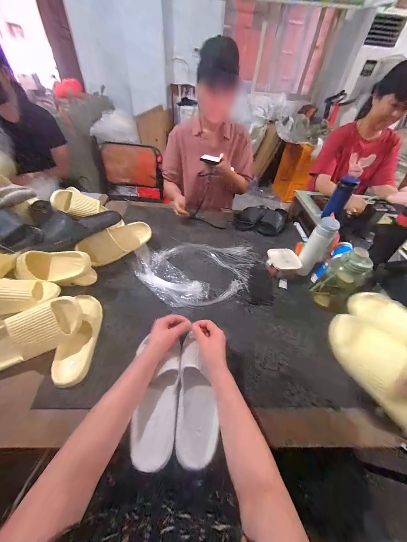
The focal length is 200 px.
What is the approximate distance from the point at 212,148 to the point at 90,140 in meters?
1.757

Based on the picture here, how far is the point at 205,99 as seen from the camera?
0.830m

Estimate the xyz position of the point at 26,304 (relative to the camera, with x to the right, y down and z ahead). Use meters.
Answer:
(-0.431, 0.082, 0.495)

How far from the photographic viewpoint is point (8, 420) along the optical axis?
0.420 m

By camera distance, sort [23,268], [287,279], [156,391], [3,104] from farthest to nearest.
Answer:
[3,104] → [287,279] → [23,268] → [156,391]

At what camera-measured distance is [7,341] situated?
49.5 cm

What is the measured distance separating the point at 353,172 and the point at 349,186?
1.609 feet

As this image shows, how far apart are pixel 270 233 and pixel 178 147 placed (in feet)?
2.037

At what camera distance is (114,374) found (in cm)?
51.8

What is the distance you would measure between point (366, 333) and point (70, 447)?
58.3 centimetres

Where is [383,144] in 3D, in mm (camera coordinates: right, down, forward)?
(957, -673, 1081)

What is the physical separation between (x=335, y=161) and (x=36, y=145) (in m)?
1.537

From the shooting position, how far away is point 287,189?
2515 mm

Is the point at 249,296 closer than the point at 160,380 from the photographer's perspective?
No

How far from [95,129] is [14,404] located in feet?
8.221

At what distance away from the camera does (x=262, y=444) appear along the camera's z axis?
0.369 meters

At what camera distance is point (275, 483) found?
1.095 feet

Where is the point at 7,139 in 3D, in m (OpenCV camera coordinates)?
(-0.853, -0.571, 0.886)

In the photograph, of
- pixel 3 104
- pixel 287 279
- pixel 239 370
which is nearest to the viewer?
pixel 239 370

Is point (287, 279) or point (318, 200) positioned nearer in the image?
point (287, 279)

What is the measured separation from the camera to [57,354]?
48.3 centimetres

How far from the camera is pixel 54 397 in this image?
0.437 meters

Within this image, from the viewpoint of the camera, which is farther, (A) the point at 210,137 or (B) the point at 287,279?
(A) the point at 210,137
